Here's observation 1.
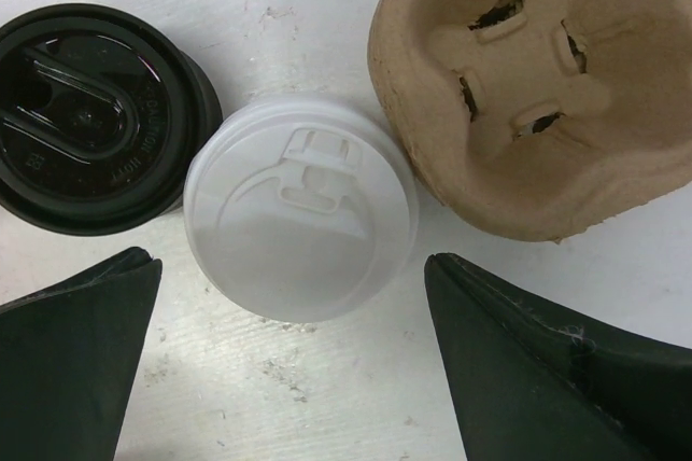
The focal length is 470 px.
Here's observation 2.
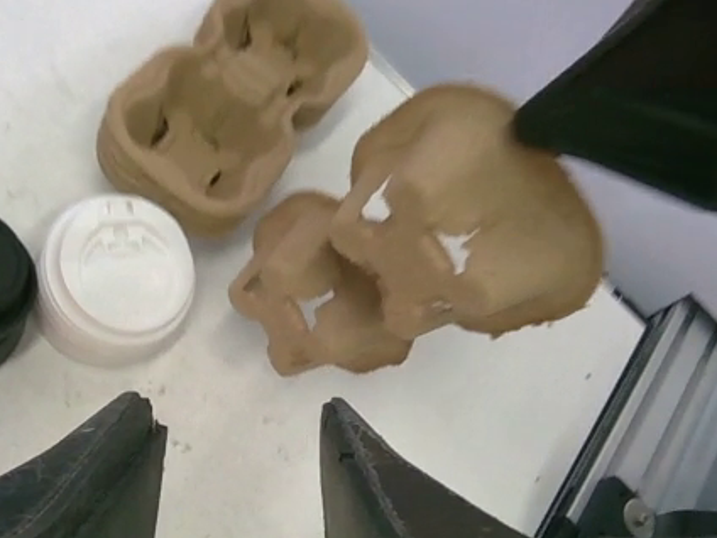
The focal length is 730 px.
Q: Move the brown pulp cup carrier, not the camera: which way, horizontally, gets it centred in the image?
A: Right.
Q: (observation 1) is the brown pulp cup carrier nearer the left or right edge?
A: Right.
